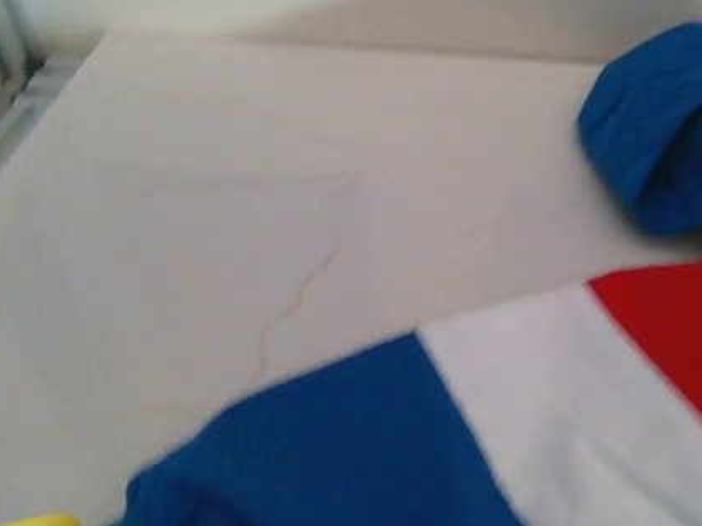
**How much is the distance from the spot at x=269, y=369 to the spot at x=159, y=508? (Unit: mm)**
90 millimeters.

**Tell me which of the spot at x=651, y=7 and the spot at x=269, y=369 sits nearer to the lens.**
The spot at x=269, y=369.

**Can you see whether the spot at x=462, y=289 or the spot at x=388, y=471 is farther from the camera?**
The spot at x=462, y=289.

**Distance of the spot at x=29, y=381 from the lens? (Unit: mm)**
297 millimeters.

